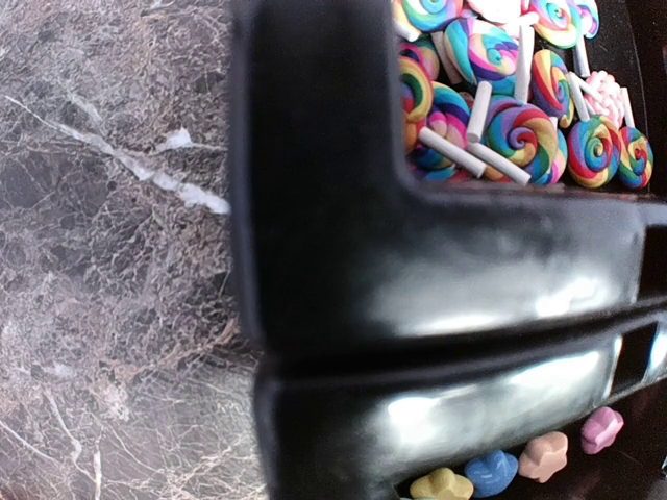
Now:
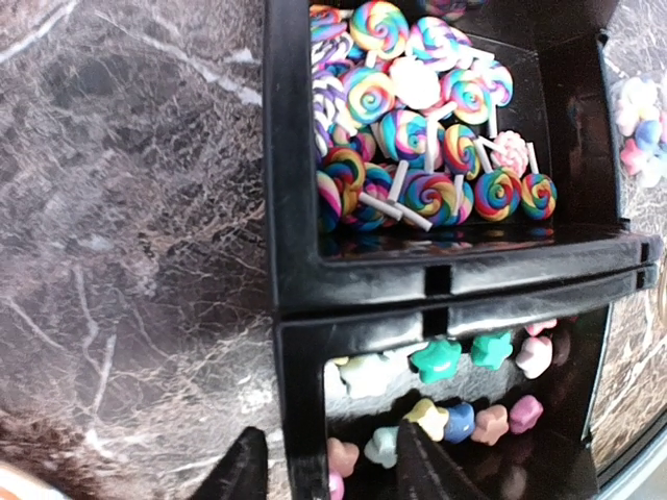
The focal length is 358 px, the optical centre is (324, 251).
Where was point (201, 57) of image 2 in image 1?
[129, 147]
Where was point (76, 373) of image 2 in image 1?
[71, 479]
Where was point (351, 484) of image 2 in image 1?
out of view
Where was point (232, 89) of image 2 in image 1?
[172, 187]
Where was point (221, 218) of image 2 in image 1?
[183, 345]
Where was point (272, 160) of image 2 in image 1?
moved
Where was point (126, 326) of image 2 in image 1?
[108, 445]
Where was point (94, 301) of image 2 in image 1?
[72, 422]
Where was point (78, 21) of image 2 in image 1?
out of view
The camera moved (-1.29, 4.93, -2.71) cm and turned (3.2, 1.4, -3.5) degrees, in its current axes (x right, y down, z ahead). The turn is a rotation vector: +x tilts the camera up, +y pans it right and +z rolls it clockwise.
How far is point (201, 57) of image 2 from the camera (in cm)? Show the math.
Match in image 1: (129, 147)
Lens distortion: too large to triangulate
Depth ≈ 13.0 cm
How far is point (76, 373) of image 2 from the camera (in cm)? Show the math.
Match in image 1: (71, 479)
Lens distortion: too large to triangulate
Depth ≈ 13.2 cm
